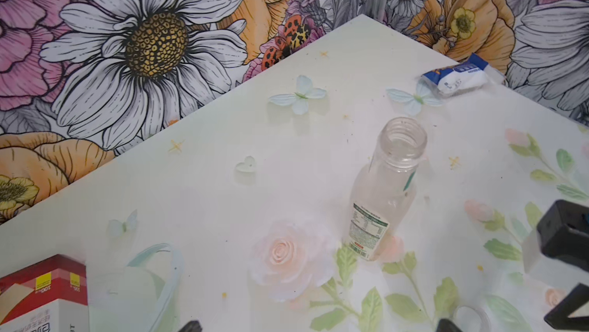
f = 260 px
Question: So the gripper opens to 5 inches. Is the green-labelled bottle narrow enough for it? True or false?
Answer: True

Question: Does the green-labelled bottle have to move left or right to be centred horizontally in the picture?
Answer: left

